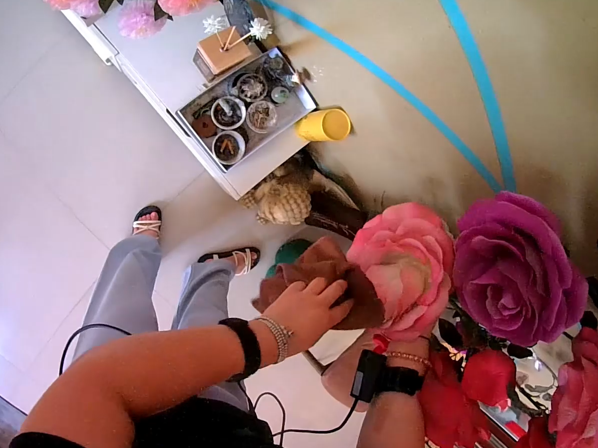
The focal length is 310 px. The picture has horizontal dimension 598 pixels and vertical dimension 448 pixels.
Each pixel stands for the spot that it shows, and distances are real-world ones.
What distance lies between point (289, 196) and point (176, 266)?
0.491 m

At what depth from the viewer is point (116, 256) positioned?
2.631 feet

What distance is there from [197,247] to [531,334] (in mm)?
1064

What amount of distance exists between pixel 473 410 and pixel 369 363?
0.195m

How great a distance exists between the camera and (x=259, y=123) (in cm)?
77.3

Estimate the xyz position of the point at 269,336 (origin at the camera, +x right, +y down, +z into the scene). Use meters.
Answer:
(-0.033, 0.126, 0.328)

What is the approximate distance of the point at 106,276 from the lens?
2.247 ft

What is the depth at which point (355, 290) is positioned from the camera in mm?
422

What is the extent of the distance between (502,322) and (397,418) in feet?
0.593

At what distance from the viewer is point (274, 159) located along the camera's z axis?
0.861 m

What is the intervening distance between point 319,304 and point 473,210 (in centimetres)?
23.7

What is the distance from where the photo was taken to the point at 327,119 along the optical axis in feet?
2.331

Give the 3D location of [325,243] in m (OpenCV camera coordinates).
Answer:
(0.044, 0.032, 0.507)

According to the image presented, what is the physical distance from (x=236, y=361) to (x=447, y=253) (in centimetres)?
29.4

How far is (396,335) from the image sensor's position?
15.45 inches

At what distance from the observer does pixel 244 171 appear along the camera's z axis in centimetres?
82.6

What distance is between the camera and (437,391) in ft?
1.157

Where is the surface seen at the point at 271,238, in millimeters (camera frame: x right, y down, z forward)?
(-111, 59, 1231)
